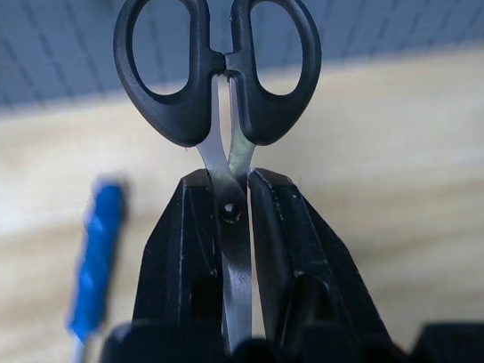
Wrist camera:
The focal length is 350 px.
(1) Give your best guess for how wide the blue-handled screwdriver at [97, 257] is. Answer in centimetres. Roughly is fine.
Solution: ~2 cm
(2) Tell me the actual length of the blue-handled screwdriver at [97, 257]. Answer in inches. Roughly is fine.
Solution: ~4 in
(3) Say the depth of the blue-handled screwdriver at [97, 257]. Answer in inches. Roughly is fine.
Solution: ~8 in
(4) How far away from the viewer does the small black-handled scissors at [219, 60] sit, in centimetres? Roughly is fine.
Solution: ~9 cm
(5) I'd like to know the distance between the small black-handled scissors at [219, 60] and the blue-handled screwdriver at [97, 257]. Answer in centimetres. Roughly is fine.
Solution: ~15 cm
